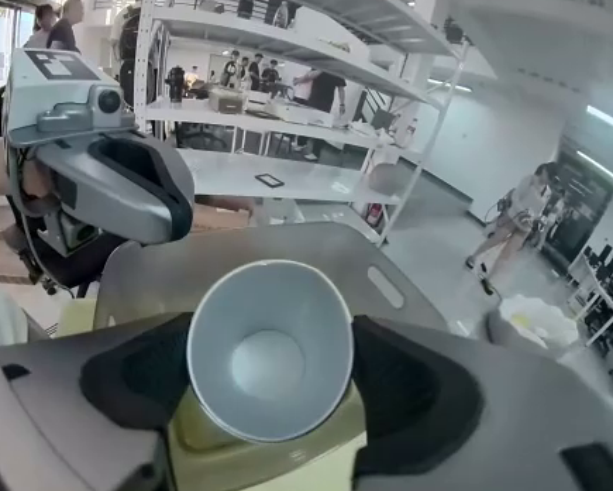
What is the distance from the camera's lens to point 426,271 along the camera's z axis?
2.331m

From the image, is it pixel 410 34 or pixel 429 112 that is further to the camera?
pixel 429 112

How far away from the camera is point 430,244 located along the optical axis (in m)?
2.854

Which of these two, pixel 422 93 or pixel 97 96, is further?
pixel 422 93

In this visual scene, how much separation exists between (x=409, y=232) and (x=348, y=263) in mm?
2930

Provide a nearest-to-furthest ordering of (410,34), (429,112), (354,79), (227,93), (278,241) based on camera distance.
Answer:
(278,241), (227,93), (410,34), (354,79), (429,112)

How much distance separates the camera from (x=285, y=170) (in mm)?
1534

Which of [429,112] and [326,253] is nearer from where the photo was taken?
[326,253]

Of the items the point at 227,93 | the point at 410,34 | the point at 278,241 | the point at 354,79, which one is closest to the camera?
the point at 278,241

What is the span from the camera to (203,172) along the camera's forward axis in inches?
44.25

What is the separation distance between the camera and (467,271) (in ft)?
8.489

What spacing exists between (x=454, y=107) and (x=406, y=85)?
16.072ft

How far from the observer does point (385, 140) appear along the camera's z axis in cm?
146.9

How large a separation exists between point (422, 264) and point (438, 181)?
154.13 inches

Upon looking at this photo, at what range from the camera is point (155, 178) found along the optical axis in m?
0.111

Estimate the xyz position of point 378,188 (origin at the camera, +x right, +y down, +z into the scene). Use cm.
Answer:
(63.6, -48.2, 178.1)

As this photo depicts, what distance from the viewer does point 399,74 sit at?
1618 mm

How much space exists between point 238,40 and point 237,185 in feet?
3.043

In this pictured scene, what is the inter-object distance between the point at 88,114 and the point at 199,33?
4.504 ft

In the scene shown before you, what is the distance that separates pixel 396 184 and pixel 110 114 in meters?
1.916

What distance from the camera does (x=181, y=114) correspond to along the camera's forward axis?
2.366 ft

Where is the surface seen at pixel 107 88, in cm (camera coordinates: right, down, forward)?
(-14.3, -11.1, 8.7)

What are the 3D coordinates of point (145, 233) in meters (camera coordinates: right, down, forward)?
(-0.087, -0.004, 0.096)
